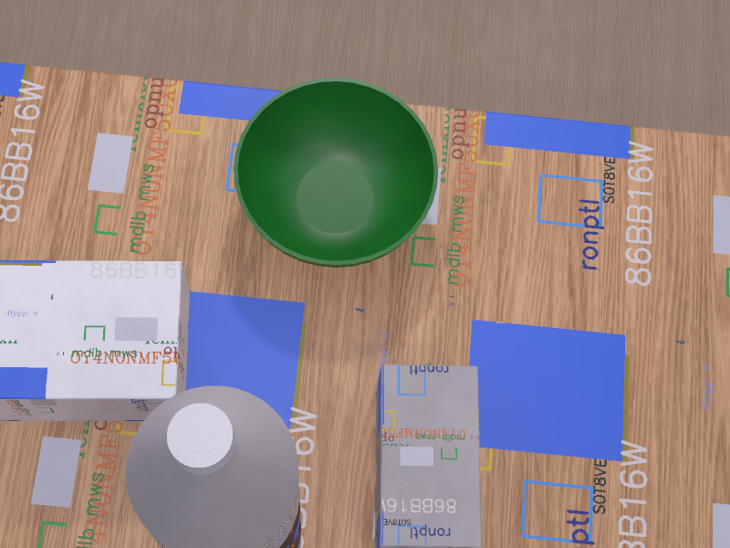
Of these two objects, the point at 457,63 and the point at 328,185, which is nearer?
the point at 328,185

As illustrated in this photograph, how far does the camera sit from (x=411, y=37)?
5.937 feet

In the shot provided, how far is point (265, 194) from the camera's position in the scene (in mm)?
948

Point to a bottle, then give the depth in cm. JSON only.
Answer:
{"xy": [215, 472], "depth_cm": 60.1}

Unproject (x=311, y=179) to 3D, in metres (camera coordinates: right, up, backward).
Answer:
(-0.040, 0.071, -0.968)

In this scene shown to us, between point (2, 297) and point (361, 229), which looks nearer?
point (2, 297)

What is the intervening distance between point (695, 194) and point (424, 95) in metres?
0.84

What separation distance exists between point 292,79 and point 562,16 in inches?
15.51

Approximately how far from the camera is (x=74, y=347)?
2.810ft

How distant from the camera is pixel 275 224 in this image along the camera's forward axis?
94.1 centimetres

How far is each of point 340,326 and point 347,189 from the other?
106 mm

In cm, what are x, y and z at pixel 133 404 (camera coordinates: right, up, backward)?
(-15.4, -8.6, -85.9)

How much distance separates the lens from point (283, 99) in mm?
937

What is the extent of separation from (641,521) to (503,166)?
281 millimetres

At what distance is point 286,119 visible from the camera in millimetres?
953

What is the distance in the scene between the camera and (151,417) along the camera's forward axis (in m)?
0.66

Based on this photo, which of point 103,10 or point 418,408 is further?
point 103,10

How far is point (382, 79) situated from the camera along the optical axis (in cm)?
178.6
